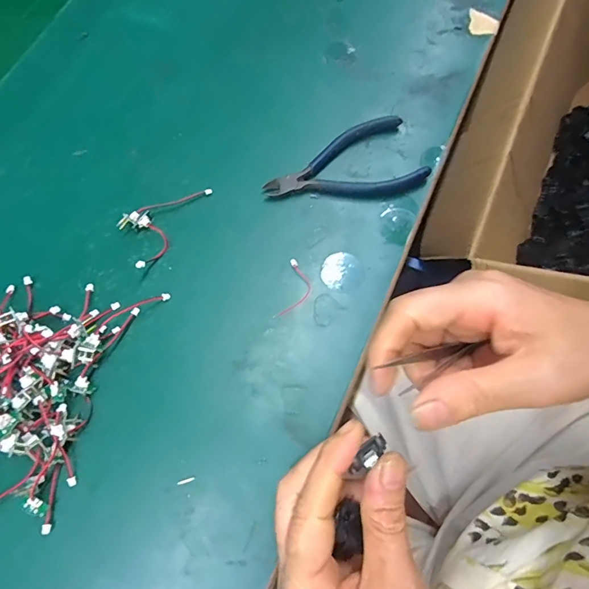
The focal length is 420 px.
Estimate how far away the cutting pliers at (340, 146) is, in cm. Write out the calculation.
Edges: (263, 186), (397, 130)
Real size parallel to the image plane ~ 10.9 cm
Size in pixels = sqrt((397 - 263)**2 + (186 - 130)**2) = 145 px
Depth = focal length * real size / size in pixels = 420 * 10.9 / 145 = 31.6 cm
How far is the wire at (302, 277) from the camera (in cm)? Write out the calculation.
Edges: (295, 259), (279, 317)
Real size parallel to the image plane ~ 4.1 cm
Size in pixels = sqrt((295 - 279)**2 + (317 - 259)**2) = 60 px
Depth = focal length * real size / size in pixels = 420 * 4.1 / 60 = 28.7 cm
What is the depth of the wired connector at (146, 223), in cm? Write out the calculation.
Edges: (121, 230), (210, 188)
Real size parallel to the image plane ~ 7.0 cm
Size in pixels = sqrt((210 - 121)**2 + (230 - 188)**2) = 98 px
Depth = focal length * real size / size in pixels = 420 * 7.0 / 98 = 30.0 cm
